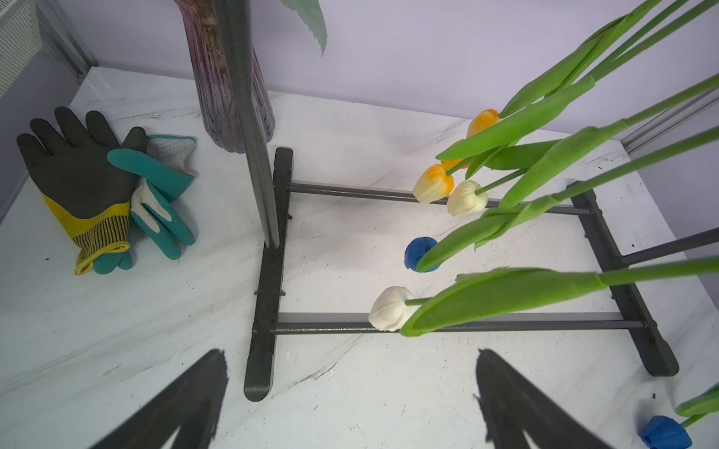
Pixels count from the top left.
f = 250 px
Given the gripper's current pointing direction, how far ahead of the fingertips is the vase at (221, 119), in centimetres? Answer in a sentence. Counting only the direction the gripper points, the vase at (221, 119) is ahead of the jaw tips by 30.5 centimeters.
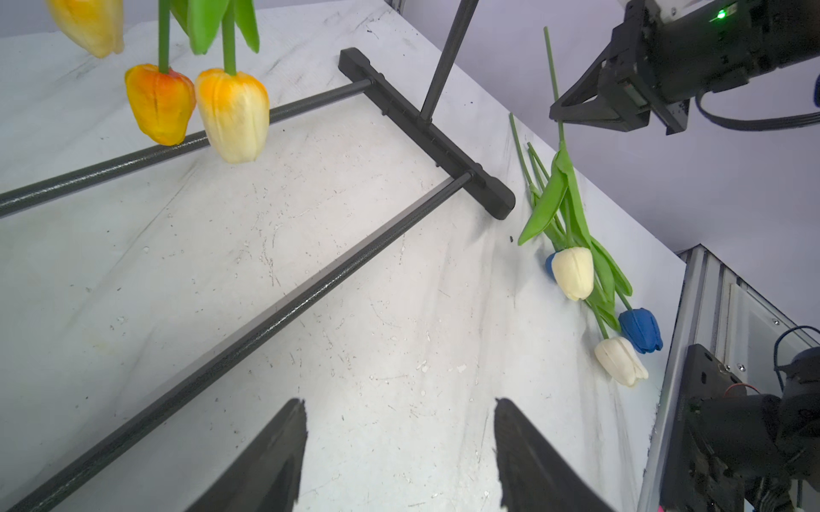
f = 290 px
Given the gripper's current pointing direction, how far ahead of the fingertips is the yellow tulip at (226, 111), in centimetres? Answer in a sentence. Counting only the direction the gripper points, the yellow tulip at (226, 111) is ahead of the jaw tips by 10.5 centimeters.
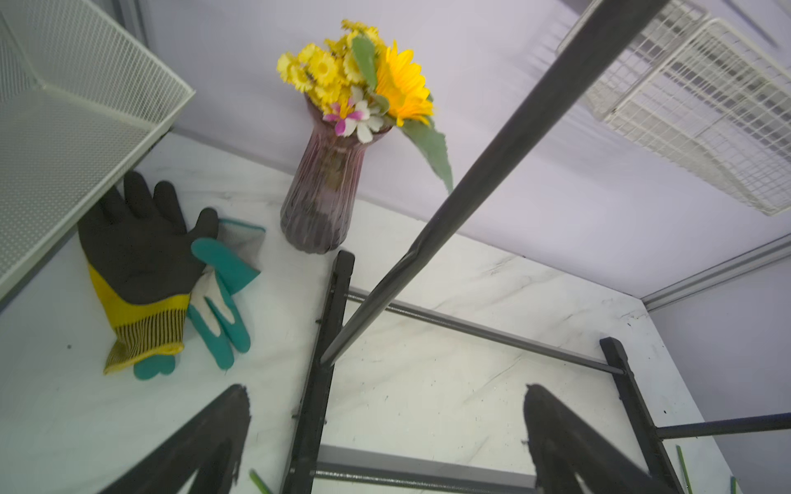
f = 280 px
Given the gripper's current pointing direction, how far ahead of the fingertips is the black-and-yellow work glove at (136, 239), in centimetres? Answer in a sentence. Counting only the direction the gripper points, the black-and-yellow work glove at (136, 239) is ahead of the jaw tips by 21.2 centimeters.
